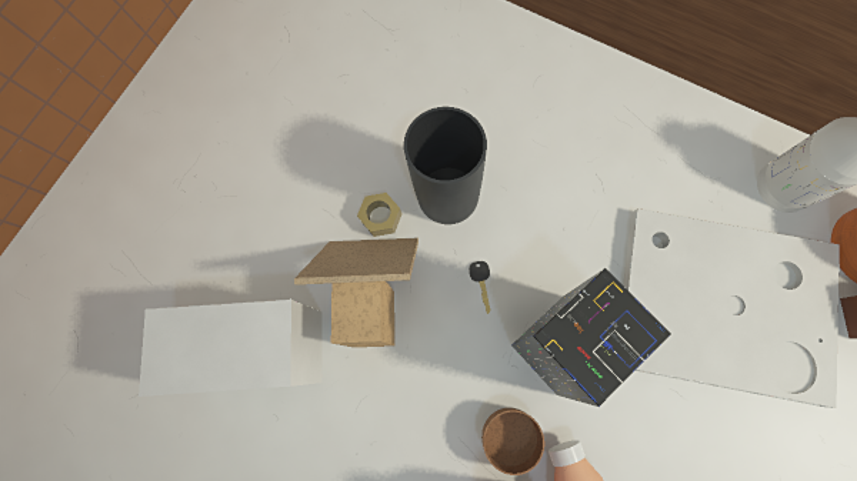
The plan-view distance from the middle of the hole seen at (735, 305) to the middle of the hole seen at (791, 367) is 7 cm.
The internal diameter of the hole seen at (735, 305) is 2 cm.
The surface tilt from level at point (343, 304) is 0 degrees.
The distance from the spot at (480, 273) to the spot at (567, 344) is 17 cm.
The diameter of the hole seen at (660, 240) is 2 cm.
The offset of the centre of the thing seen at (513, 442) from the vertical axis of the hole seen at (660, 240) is 25 cm.
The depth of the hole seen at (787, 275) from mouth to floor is 1 cm.
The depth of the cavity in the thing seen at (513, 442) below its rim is 3 cm.
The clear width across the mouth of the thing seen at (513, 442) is 5 cm.
